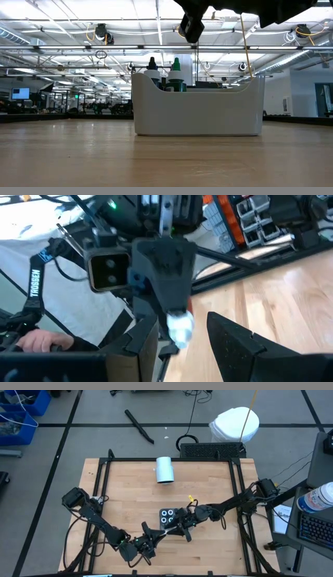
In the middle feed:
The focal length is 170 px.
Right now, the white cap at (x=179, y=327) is 0.7 cm from the gripper tips.
